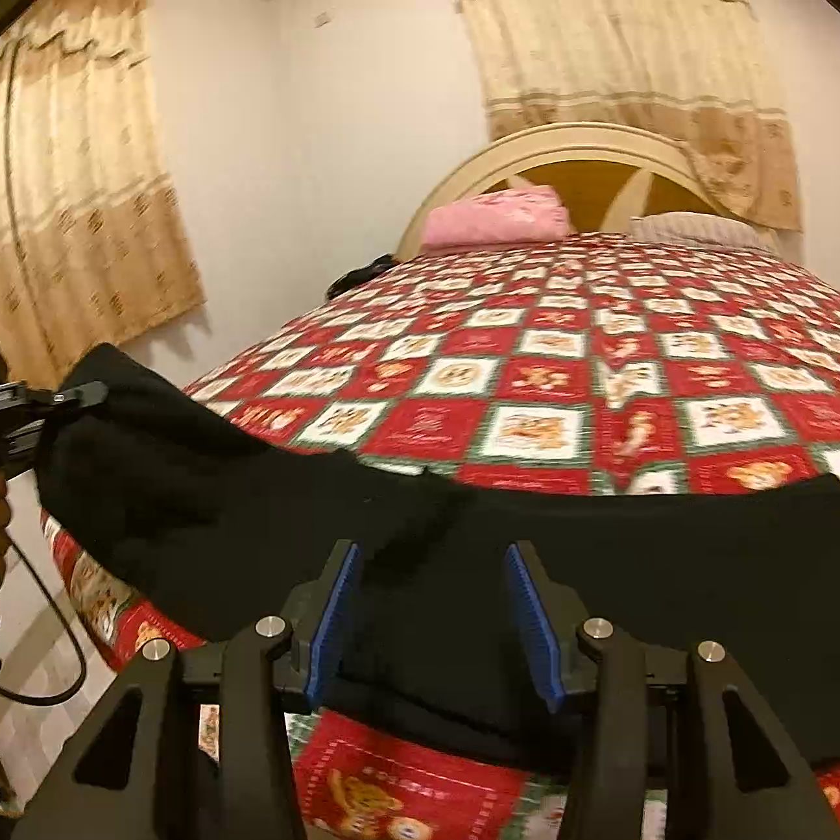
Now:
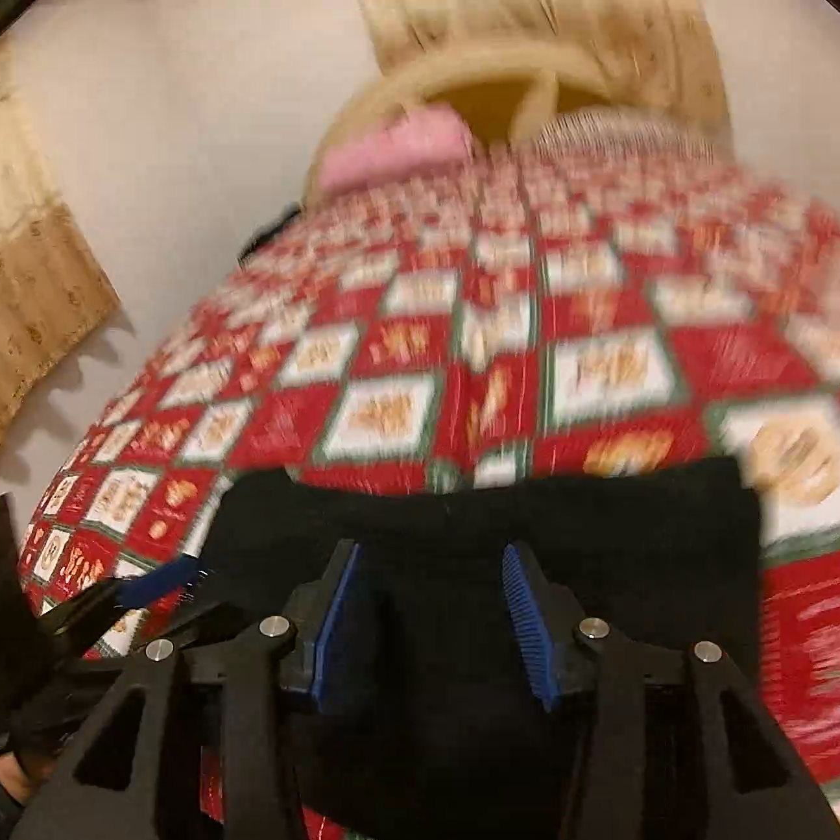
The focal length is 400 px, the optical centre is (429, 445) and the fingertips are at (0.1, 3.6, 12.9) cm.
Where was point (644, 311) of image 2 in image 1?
[751, 380]
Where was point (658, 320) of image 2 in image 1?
[763, 387]
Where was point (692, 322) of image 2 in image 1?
[790, 391]
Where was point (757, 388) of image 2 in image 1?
out of view
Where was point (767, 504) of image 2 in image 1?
out of view
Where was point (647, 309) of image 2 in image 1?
[753, 378]
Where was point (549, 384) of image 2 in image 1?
[685, 423]
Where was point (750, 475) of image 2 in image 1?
out of view
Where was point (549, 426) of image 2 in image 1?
[694, 453]
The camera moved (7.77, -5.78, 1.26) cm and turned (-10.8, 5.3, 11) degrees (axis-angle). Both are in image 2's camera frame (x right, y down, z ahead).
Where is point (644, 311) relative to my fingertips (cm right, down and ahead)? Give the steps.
In image 1: (751, 380)
Lens distortion: too large to triangulate
Estimated depth: about 25.5 cm
Right of the camera: about 16.1 cm
Down from the camera: about -10.0 cm
From the fingertips = (right, down, depth) - fingertips = (16.1, -10.0, 25.5) - (0.1, 3.6, 12.9) = (16.0, -13.6, 12.6) cm
Is that point where the fingertips would close? no
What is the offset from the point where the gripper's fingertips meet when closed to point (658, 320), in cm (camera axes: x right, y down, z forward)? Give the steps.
In image 1: (763, 387)
Lens distortion: too large to triangulate
Estimated depth: about 24.2 cm
Right of the camera: about 16.4 cm
Down from the camera: about -9.0 cm
From the fingertips = (right, down, depth) - fingertips = (16.4, -9.0, 24.2) - (0.1, 3.6, 12.9) = (16.3, -12.6, 11.3) cm
Is that point where the fingertips would close? no
